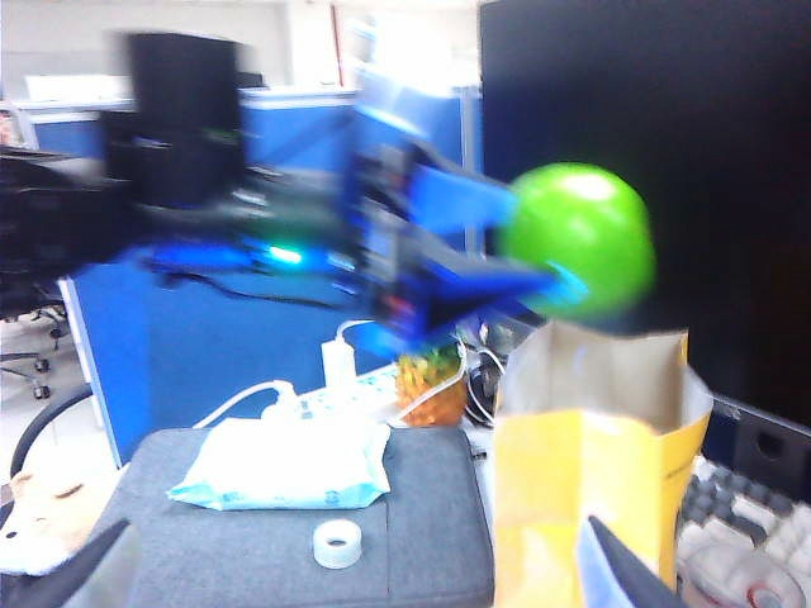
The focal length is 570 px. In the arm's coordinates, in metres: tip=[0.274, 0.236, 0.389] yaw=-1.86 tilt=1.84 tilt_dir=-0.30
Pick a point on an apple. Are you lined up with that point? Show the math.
Apple: at (577, 238)
Where the gripper would land if it went straight down: below the image
Gap right in the image ~ 0.089 m
Gap up in the image ~ 0.209 m
Image right, in the arm's axes = (cos(yaw), sin(yaw)) = (cos(-1.86), sin(-1.86)) = (-0.285, -0.958)
Image up, in the arm's axes = (-sin(yaw), cos(yaw)) = (0.958, -0.285)
Move = gap right * image right + gap up * image up = 0.089 * (-0.285, -0.958) + 0.209 * (0.958, -0.285) = (0.175, -0.145) m
New position = tip + move = (0.274, 0.236) + (0.175, -0.145) = (0.449, 0.091) m
Distance to move = sqrt(0.175**2 + (-0.145)**2) = 0.227 m
Lined up (within 0.02 m)? 0.227 >= 0.02, so no
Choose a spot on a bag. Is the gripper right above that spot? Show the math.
Bag: at (591, 469)
Where the gripper would land if it went straight down: below the image
Gap right in the image ~ 0.095 m
Gap up in the image ~ 0.181 m
Image right, in the arm's axes = (cos(yaw), sin(yaw)) = (cos(-1.86), sin(-1.86)) = (-0.285, -0.958)
Image up, in the arm's axes = (-sin(yaw), cos(yaw)) = (0.958, -0.285)
Move = gap right * image right + gap up * image up = 0.095 * (-0.285, -0.958) + 0.181 * (0.958, -0.285) = (0.146, -0.143) m
New position = tip + move = (0.274, 0.236) + (0.146, -0.143) = (0.420, 0.093) m
Distance to move = sqrt(0.146**2 + (-0.143)**2) = 0.204 m
Lined up (within 0.02 m)? 0.204 >= 0.02, so no
